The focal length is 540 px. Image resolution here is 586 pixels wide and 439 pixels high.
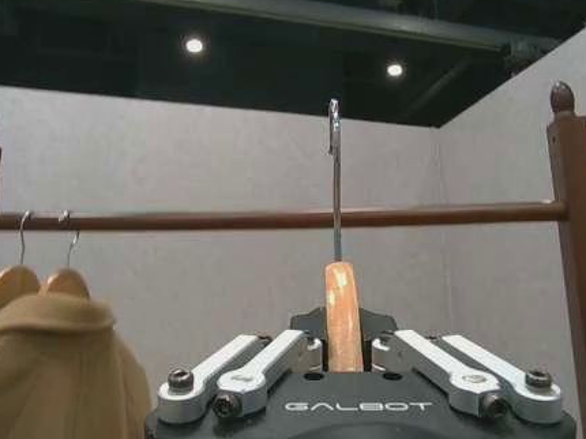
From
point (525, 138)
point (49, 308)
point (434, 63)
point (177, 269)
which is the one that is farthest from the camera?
point (434, 63)

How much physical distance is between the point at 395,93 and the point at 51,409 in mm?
6218

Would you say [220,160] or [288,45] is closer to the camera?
[220,160]

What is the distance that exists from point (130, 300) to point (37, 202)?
1.688 ft

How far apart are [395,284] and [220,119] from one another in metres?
1.077

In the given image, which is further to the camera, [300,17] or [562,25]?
[562,25]

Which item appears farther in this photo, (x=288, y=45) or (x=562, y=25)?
(x=288, y=45)

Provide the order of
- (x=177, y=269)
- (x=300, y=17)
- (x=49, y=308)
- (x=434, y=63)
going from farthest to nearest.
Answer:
1. (x=434, y=63)
2. (x=300, y=17)
3. (x=177, y=269)
4. (x=49, y=308)

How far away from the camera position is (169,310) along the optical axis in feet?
7.225

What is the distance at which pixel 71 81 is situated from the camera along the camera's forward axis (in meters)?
5.615

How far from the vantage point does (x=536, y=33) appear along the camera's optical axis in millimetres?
4823

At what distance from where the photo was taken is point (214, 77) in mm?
5641

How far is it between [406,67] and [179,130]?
421.8 cm

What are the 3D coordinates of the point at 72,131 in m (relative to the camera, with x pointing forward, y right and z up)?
(2.240, -0.911, 0.367)

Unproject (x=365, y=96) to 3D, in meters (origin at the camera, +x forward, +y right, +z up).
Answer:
(6.270, 0.867, 1.466)

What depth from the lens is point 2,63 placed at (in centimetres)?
550.0

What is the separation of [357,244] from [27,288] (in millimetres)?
1841

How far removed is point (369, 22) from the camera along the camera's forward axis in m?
4.100

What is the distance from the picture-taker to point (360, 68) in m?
6.085

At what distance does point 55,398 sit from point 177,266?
5.503 ft

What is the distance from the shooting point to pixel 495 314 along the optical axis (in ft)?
6.907

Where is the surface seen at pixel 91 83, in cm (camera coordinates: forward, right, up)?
(562.3, -209.9, 142.5)

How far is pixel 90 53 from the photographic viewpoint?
546.3 centimetres
